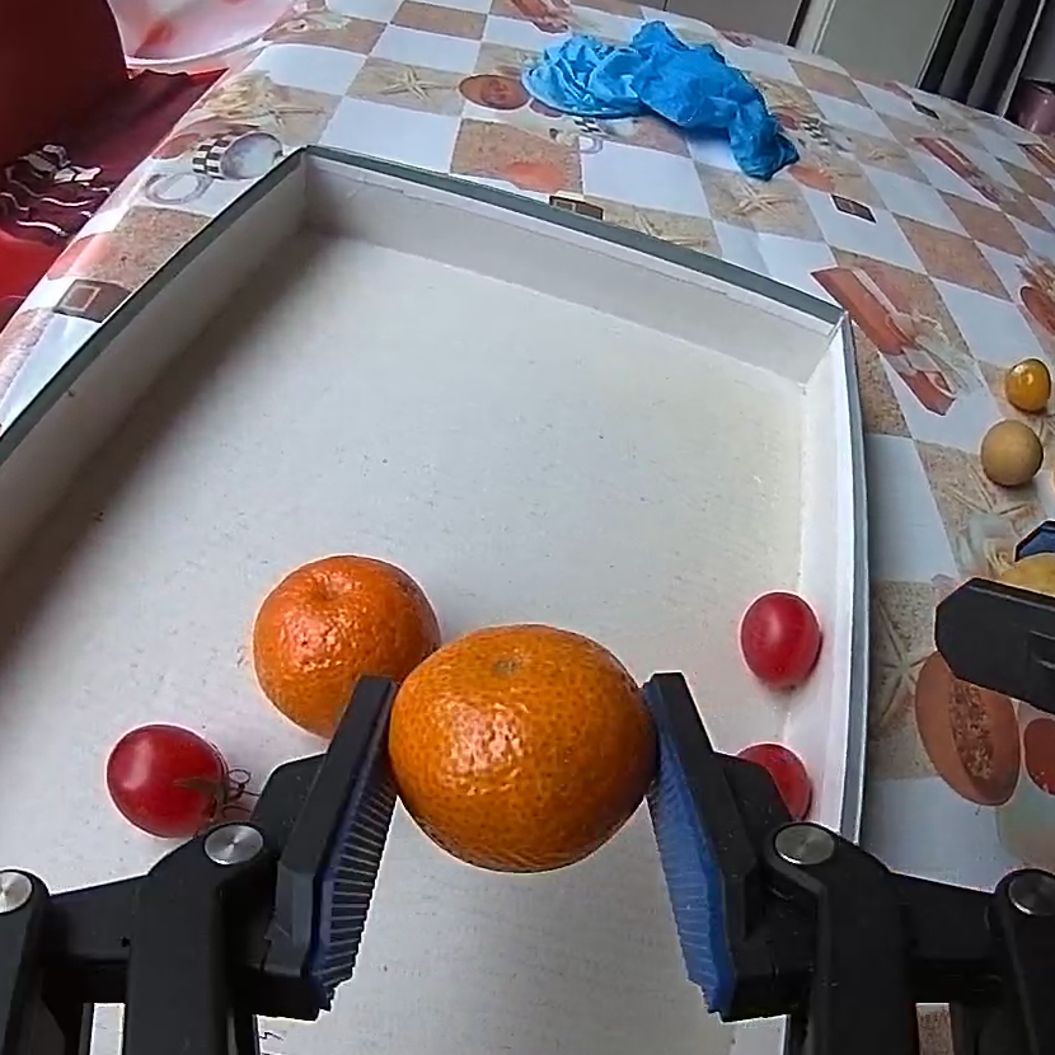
If you swept your eyes up from the bottom edge of the picture, which of the orange seen at (524,735) or the tan round fruit seen at (1046,575) would you come to first?
A. the tan round fruit
B. the orange
B.

Using the usual image convention with the origin at the top-left corner, which has a greater row index: the tan round fruit seen at (1046,575) or the orange seen at (524,735)?
A. the tan round fruit
B. the orange
B.

